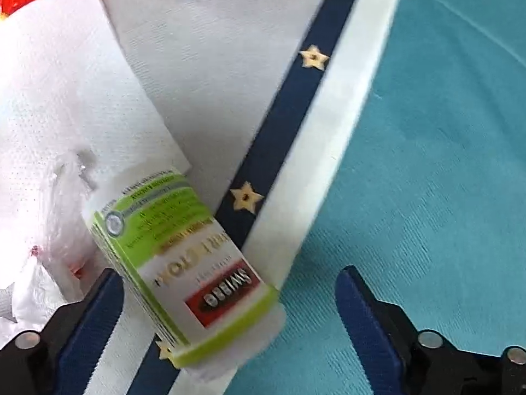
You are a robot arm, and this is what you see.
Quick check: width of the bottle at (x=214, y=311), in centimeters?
4.3 cm
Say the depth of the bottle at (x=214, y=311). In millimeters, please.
118 mm
